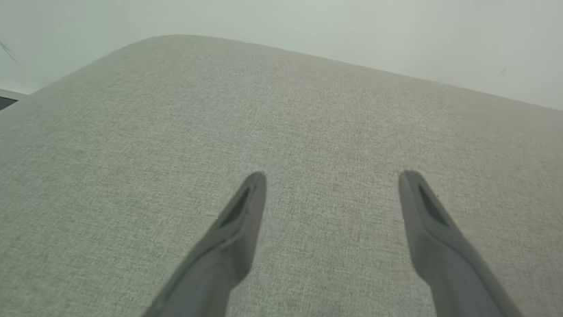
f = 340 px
camera depth of the spot at (374, 96)	36.1 cm
true distance the spot at (374, 96) to the spot at (443, 64)	32.9 cm
the spot at (443, 64) range from camera	59.7 cm
more distant: the spot at (562, 312) or the spot at (298, 150)	the spot at (298, 150)
direct distance the spot at (298, 150)–the spot at (501, 307)	21.4 cm
